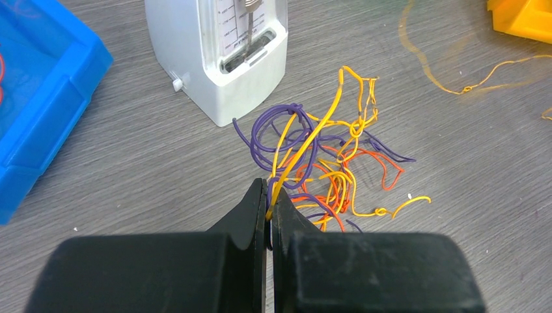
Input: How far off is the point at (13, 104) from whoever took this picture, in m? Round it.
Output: It's 0.24 meters away.
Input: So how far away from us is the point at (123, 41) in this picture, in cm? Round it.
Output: 28 centimeters.
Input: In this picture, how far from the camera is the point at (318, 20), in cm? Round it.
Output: Looks like 32 centimeters.
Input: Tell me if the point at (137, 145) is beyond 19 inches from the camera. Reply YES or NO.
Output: NO
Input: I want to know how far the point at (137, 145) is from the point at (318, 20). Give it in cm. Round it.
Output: I'd say 24 centimeters.
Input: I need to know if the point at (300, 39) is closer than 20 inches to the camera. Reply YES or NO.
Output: YES
